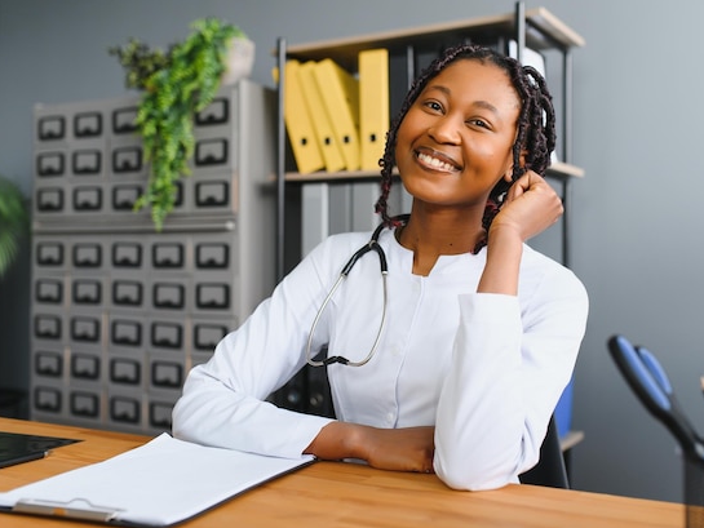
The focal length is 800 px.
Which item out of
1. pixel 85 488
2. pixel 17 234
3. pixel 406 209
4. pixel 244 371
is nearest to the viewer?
pixel 85 488

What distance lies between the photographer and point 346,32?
313cm

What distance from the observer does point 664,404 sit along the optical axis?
1.90ft

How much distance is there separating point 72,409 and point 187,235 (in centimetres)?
88

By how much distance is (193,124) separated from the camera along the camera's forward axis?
9.34ft

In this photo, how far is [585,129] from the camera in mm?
2701

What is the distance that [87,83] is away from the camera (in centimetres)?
374

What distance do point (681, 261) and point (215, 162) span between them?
158cm

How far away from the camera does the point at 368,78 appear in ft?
8.30

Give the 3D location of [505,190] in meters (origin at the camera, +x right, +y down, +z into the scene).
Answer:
(0.27, -0.13, 1.43)

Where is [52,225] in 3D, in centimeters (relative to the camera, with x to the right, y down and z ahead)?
(-119, -15, 321)

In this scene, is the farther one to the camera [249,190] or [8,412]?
[8,412]

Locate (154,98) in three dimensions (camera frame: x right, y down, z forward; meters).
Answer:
(-0.70, -0.58, 2.85)

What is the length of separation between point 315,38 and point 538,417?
2431 mm

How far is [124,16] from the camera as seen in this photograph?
366cm

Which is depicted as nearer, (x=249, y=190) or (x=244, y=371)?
(x=244, y=371)

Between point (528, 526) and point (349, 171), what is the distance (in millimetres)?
1900

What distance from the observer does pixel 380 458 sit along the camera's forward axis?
104cm

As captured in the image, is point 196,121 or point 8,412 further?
point 8,412

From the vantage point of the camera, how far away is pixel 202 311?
2.82 metres

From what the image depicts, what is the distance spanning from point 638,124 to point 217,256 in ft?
4.85

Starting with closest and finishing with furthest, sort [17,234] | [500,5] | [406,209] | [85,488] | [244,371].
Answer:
[85,488]
[244,371]
[406,209]
[500,5]
[17,234]

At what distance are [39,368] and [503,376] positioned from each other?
2641 millimetres
